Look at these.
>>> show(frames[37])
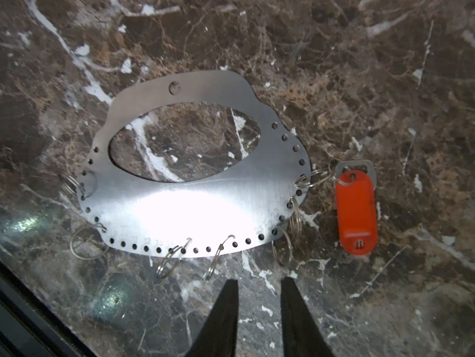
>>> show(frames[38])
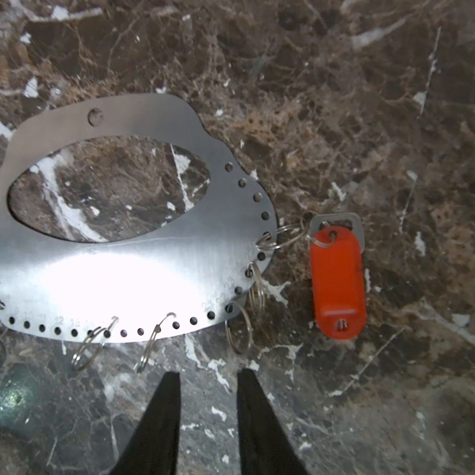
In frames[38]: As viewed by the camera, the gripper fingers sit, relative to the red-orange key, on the left.
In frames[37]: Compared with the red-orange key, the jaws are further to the left in the image.
